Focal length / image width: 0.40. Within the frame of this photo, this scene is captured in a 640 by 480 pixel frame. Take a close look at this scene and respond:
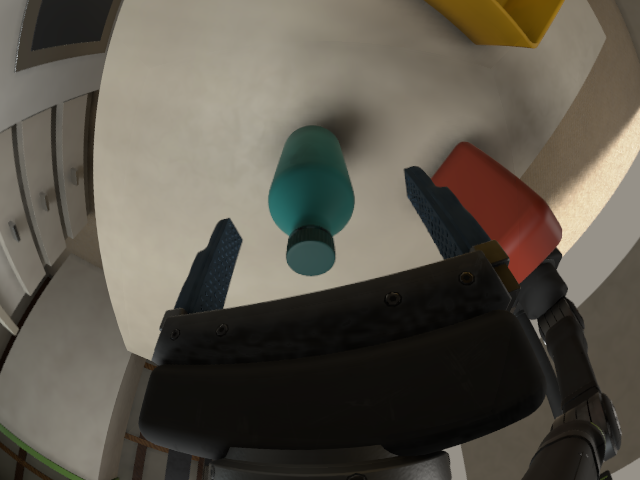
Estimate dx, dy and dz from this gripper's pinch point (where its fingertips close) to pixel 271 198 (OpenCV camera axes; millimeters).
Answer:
(-40, -15, 60)

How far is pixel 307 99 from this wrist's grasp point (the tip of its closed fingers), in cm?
21.6

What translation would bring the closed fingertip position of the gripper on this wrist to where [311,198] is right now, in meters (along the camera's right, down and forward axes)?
(-0.005, -0.010, 0.037)

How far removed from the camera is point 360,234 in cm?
43.7

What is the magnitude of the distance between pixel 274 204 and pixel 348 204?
6.2 cm

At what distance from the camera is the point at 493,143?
32.4 cm

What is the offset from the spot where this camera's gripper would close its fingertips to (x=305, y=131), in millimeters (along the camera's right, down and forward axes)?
(-16, -111, 136)

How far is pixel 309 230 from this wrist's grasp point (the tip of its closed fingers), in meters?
0.022

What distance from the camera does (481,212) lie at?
0.807 ft

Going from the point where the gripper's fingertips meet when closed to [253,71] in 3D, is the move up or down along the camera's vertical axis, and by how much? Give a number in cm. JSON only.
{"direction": "up", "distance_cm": 19.4}

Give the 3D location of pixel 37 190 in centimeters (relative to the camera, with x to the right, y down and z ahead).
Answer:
(-134.7, -23.6, 64.1)

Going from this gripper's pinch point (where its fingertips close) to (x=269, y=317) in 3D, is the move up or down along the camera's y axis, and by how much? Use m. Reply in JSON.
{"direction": "down", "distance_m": 0.043}

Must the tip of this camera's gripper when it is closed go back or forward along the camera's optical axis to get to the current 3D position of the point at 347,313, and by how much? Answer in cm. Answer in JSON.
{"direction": "back", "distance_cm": 9.0}

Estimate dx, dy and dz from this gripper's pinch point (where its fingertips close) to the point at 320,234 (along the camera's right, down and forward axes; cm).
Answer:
(0.2, 1.7, 1.5)

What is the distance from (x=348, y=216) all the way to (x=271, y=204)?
68 mm

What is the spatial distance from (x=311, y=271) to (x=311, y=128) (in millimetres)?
202

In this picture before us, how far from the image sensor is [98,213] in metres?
0.385

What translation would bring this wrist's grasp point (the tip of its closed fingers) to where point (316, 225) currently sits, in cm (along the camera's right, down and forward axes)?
(0.0, 1.1, 2.1)

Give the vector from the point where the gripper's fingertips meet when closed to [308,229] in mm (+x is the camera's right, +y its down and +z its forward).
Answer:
(-6, 14, 17)

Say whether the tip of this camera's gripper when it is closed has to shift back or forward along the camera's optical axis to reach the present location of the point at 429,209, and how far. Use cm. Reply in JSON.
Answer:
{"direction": "back", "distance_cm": 4.6}
